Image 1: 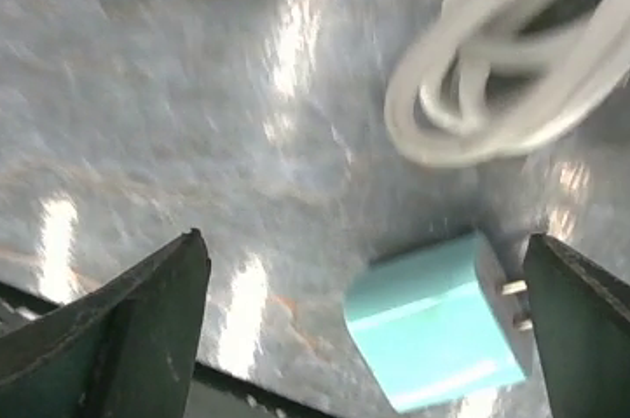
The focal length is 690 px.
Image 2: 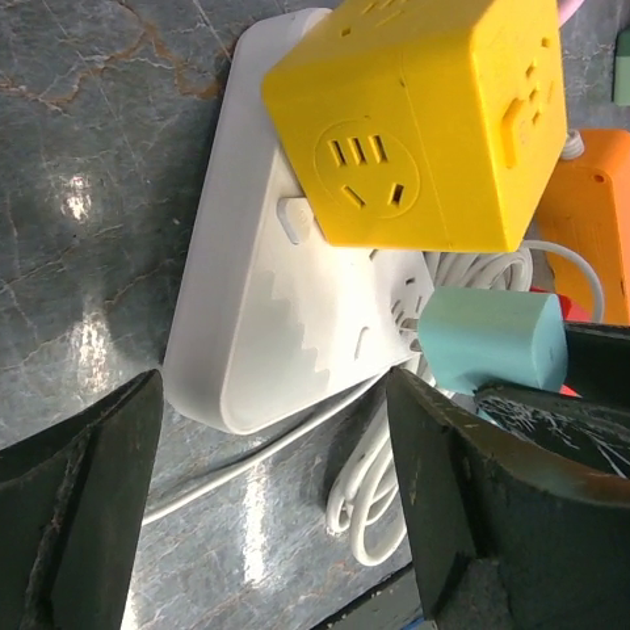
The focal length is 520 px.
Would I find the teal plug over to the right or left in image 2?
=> Right.
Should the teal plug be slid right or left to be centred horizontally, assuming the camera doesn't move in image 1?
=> Left.
